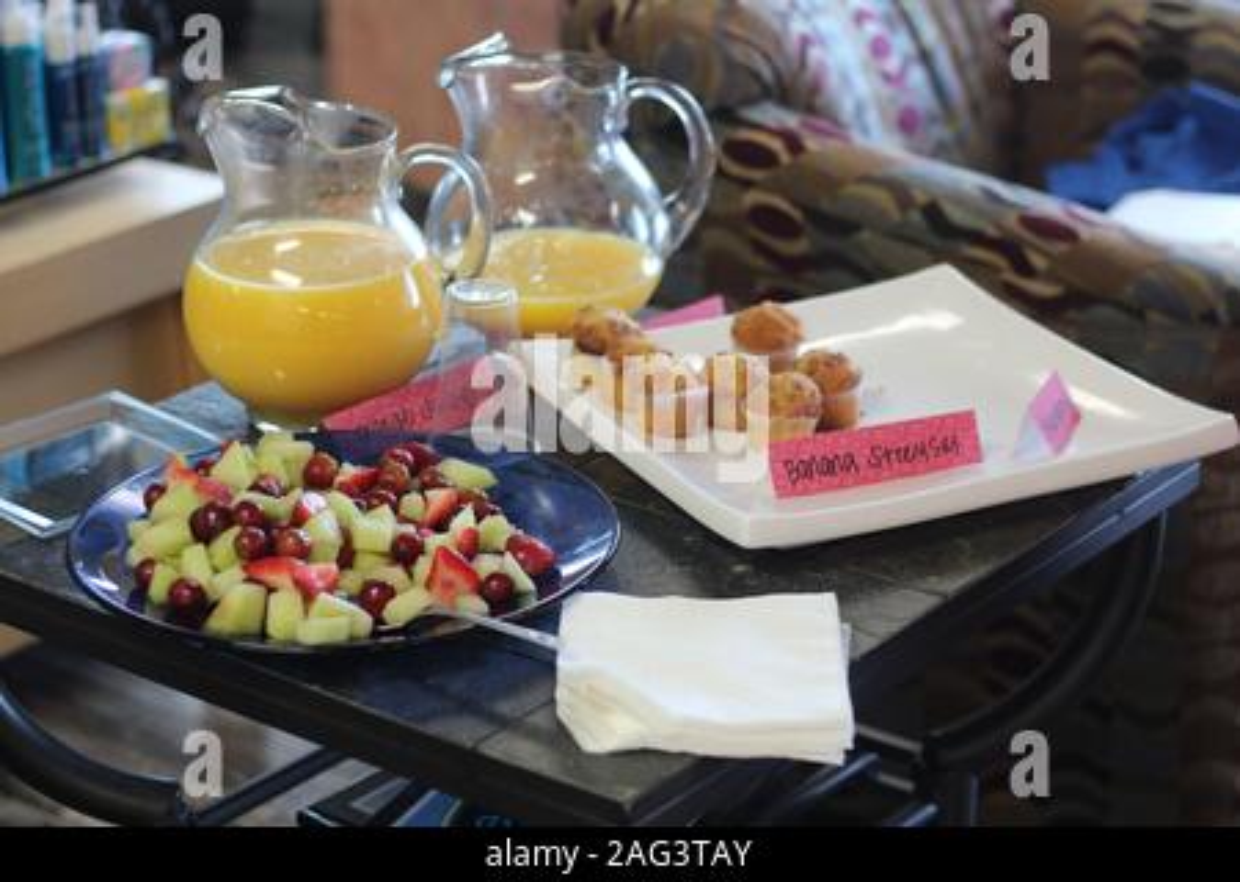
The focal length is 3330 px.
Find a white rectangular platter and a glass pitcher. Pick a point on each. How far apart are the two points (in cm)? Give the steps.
White rectangular platter: at (907, 384), depth ≈ 184.5 cm
Glass pitcher: at (318, 254), depth ≈ 177.4 cm
Difference across the image ≈ 32.7 cm
Depth difference = 184.5 − 177.4 = 7.1 cm
Straight-line distance = √(difference across the image² + depth difference²) = √(32.7² + 7.1²) = 33.5 cm
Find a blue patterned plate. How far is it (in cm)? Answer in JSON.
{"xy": [516, 494], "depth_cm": 169.1}
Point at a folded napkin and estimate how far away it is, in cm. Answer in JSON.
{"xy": [706, 676], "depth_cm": 153.1}
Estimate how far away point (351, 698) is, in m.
1.528
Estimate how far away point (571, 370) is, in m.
1.801
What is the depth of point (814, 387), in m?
1.742
